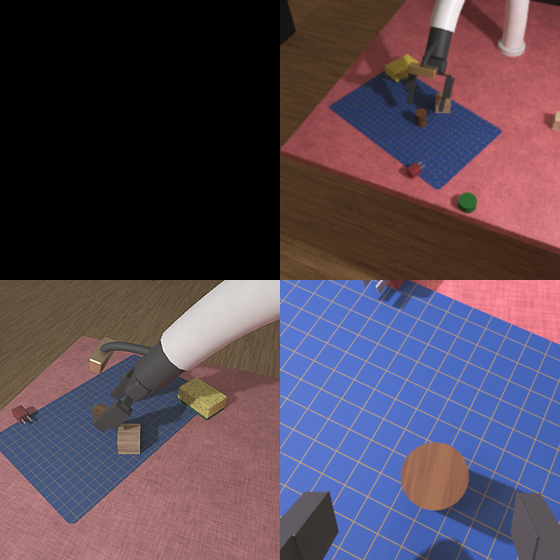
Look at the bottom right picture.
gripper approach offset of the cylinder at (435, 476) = 14 millimetres.
